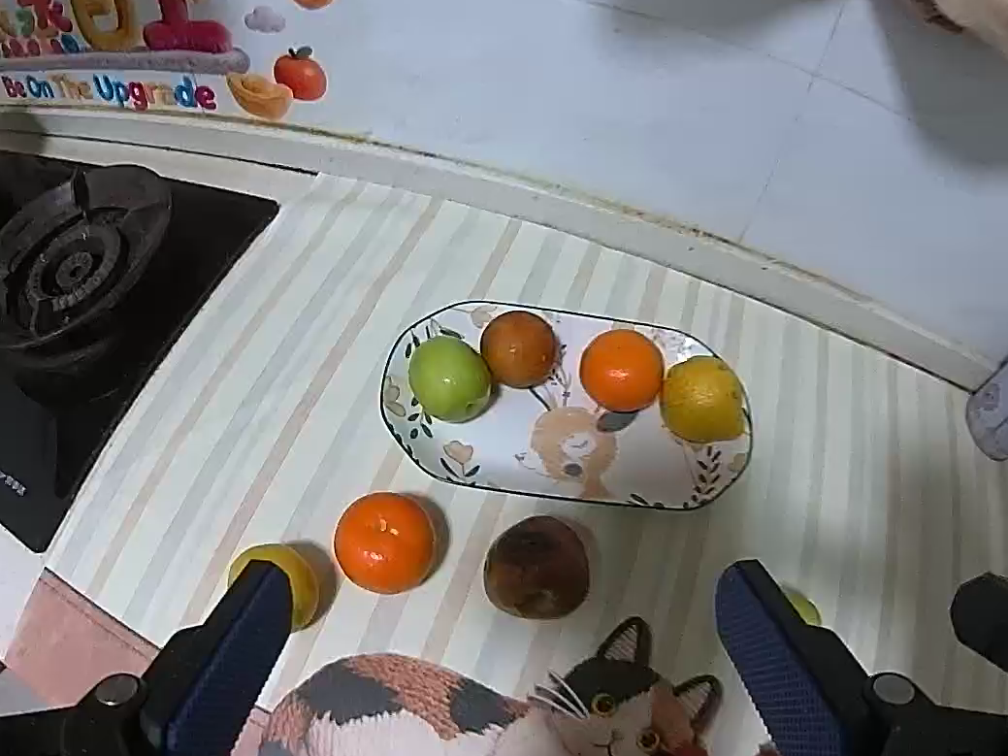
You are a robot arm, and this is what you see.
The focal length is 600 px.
Suppose the picture is drawn on a screen starting at its top row. Which shows up first, the bright orange @ (386,543) or the yellow fruit @ (699,403)?
the yellow fruit

Which of the yellow fruit @ (699,403) or the bright orange @ (386,543) survives longer if the picture is cropped upward from its bottom?
the yellow fruit

Which of the bright orange @ (386,543) or the yellow fruit @ (699,403) would a right-to-left scan of the image pass over first?
the yellow fruit

If a scanner swept across the photo starting from its left edge, which would it reach first, the green round fruit @ (450,381) or the yellow fruit @ (699,403)?
the green round fruit

